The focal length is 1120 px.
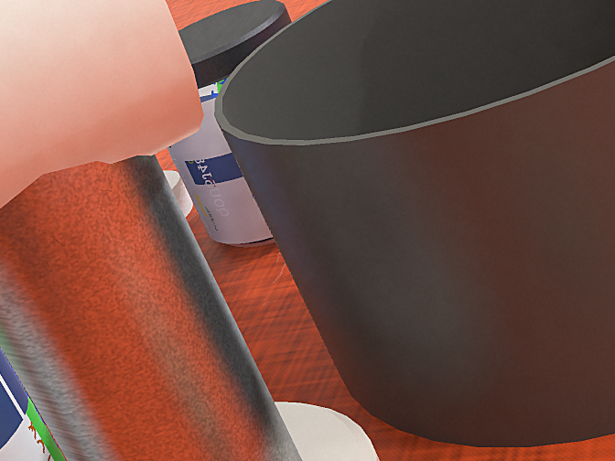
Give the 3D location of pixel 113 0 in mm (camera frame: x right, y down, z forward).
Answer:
(-43, -50, 243)

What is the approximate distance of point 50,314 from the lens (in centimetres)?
26.8

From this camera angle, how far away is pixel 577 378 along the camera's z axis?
0.335m

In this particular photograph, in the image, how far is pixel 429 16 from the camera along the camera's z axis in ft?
1.581

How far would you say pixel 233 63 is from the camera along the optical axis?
521 mm

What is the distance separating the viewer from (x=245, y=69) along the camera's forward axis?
0.430 m

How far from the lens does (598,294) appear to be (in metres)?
0.321

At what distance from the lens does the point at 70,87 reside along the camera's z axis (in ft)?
0.802

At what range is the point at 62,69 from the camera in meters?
0.242

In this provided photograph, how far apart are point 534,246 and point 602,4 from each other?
0.190 m

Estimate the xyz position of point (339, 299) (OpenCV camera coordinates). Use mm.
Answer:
(11, 22, 362)

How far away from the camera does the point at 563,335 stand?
32.8 cm

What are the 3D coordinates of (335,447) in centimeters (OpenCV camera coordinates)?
(0.8, 6.4, 33.0)

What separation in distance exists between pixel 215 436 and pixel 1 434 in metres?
0.086
